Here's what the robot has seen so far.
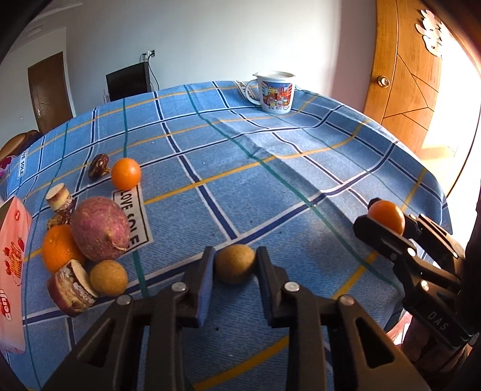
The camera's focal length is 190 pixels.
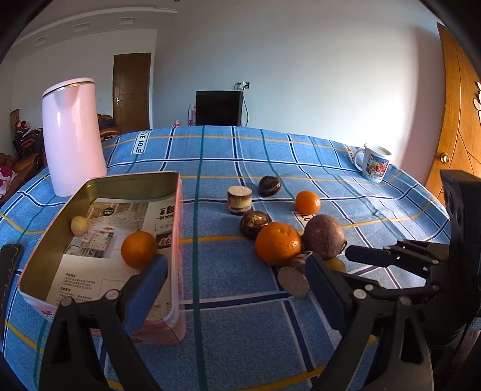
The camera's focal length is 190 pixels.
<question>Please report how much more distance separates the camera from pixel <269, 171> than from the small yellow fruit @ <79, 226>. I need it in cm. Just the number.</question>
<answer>21.7</answer>
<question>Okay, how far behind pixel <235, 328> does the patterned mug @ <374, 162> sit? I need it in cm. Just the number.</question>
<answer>28.3</answer>
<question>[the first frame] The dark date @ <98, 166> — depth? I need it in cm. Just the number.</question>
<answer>18.3</answer>
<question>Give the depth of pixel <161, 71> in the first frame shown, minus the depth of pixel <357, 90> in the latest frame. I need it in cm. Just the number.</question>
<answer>35.6</answer>
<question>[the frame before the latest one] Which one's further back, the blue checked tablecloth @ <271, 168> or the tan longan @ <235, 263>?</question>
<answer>blue checked tablecloth</answer>
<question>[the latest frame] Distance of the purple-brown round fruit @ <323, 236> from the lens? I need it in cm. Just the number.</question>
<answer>16.2</answer>
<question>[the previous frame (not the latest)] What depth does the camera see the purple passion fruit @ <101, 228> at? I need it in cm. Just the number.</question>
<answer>9.4</answer>
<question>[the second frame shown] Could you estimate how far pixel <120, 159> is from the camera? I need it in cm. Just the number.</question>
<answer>36.5</answer>
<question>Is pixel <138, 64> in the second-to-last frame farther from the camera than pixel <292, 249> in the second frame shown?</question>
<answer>Yes.</answer>
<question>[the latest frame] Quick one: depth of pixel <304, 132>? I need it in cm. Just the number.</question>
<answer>130.6</answer>
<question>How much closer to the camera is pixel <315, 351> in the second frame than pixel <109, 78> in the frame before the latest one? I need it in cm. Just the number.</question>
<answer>114.6</answer>
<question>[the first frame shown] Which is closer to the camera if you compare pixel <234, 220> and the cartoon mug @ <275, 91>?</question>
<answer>pixel <234, 220></answer>
